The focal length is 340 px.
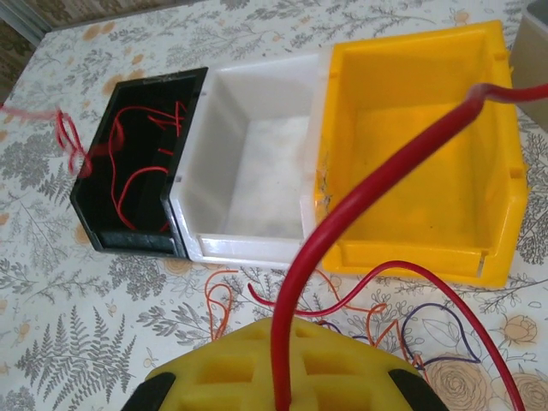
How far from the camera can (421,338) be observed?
241 mm

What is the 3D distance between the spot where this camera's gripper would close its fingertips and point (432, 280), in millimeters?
175

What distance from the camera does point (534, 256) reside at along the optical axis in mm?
237

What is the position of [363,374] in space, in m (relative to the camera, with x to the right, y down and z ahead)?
(0.016, 0.032, 0.062)

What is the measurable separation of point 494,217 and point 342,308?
128 millimetres

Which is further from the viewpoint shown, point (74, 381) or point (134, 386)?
point (74, 381)

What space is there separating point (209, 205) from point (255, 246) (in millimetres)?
65

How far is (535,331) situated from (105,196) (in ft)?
1.251

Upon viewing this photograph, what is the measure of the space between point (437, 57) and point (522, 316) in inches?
7.78

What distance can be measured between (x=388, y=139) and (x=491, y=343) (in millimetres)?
181

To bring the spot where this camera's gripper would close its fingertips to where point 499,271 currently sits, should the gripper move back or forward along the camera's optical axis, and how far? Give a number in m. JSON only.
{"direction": "forward", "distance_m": 0.115}

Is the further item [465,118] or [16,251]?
[16,251]

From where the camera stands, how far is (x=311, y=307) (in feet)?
0.909

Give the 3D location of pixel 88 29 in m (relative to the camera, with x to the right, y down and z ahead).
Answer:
(-0.350, -0.327, 0.615)

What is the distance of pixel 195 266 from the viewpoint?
0.331 metres

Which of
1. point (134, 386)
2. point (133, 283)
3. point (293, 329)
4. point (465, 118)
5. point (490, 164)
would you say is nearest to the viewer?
point (465, 118)

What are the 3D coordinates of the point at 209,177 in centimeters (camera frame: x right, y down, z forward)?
(-6.1, -2.5, 30.4)

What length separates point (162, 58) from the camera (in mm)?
493

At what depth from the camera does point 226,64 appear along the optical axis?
0.315m

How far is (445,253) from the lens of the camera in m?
0.218

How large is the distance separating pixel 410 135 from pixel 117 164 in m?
0.297

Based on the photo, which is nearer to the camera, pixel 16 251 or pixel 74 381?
pixel 74 381

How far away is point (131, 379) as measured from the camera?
12.07 inches

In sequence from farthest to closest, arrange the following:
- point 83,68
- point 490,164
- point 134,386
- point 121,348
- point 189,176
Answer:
point 83,68, point 121,348, point 134,386, point 189,176, point 490,164

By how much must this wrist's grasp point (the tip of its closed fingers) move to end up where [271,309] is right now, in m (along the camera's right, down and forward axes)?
(-0.005, 0.054, 0.194)

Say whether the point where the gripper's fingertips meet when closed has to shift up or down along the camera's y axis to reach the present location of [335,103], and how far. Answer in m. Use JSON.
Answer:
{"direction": "up", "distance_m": 0.112}

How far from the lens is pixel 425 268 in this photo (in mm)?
226
